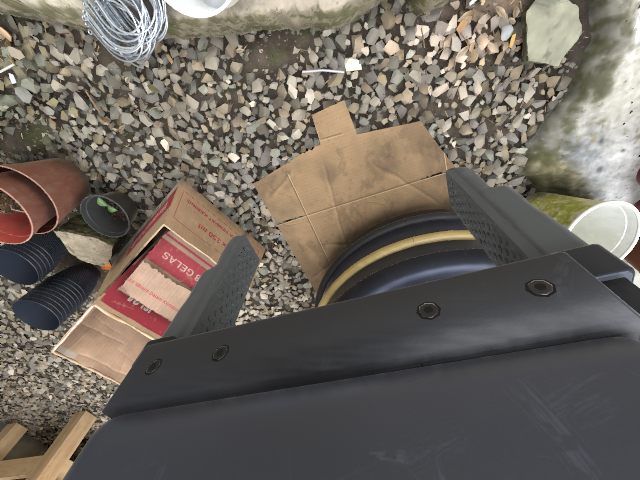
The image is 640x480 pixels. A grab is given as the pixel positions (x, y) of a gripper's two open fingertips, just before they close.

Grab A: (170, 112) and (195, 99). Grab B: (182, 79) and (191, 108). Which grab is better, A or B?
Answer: A

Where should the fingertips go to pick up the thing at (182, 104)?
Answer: [[177, 94], [186, 117]]

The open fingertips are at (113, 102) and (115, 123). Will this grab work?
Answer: No

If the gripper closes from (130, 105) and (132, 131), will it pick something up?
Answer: Yes

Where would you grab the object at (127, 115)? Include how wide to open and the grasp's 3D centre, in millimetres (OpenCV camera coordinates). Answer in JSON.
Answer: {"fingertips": [[123, 129], [136, 106]], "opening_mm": 64, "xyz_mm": [-407, -260, 605]}

